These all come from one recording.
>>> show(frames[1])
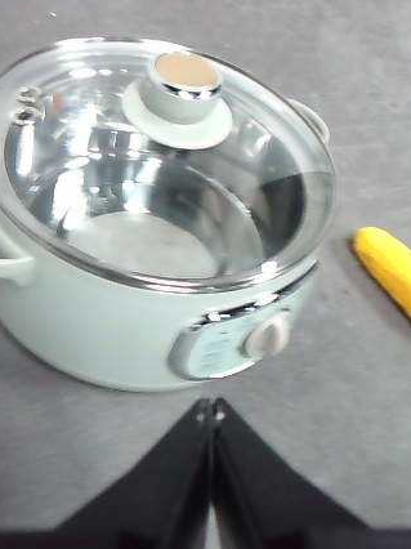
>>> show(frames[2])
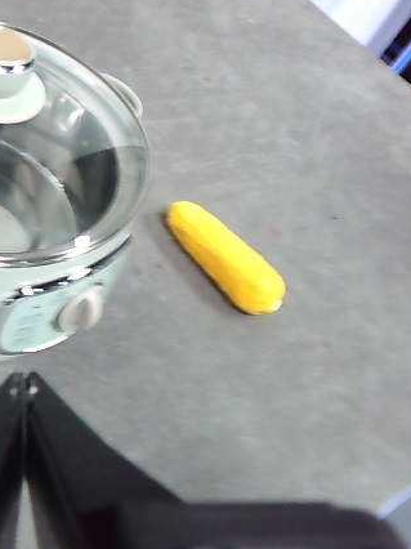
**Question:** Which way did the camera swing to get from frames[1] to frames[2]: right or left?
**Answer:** Right.

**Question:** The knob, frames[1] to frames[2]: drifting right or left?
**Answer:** Left.

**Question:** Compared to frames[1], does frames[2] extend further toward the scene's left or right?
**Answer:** Right.

